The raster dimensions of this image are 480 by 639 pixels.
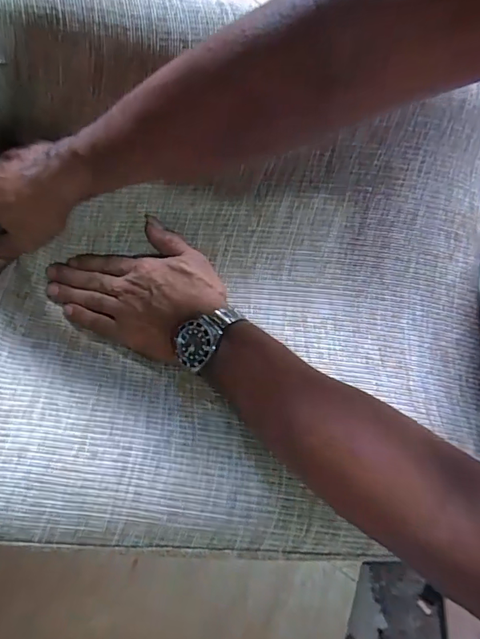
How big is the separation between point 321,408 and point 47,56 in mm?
358

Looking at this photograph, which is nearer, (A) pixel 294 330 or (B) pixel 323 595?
(A) pixel 294 330

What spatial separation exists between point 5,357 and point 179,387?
152mm

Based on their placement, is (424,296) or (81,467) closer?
(81,467)

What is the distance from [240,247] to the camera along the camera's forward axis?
1.481ft

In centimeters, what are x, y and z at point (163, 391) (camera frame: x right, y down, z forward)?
(-7.0, 6.0, 39.3)

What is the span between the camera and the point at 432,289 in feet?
1.570

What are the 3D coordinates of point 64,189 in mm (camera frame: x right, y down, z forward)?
(-138, -103, 329)

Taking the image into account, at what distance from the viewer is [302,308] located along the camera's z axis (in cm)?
45.9

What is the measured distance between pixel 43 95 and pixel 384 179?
0.332m

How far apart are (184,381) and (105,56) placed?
29.1 cm

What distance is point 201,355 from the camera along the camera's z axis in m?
0.374

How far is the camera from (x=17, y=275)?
41.3 cm

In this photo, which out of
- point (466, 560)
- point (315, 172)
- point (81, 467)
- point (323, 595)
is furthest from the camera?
point (323, 595)

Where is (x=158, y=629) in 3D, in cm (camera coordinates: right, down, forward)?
(-9.4, 33.3, 51.1)

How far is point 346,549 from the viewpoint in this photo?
0.375 meters

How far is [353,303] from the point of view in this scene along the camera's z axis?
1.523 ft

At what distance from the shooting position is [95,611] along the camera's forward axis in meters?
0.499

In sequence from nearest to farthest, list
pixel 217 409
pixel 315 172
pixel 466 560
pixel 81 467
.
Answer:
1. pixel 466 560
2. pixel 81 467
3. pixel 217 409
4. pixel 315 172

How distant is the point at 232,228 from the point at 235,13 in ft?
0.621

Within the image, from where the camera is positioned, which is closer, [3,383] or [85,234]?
[3,383]

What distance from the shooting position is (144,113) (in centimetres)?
29.8

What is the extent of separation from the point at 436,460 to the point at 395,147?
291mm
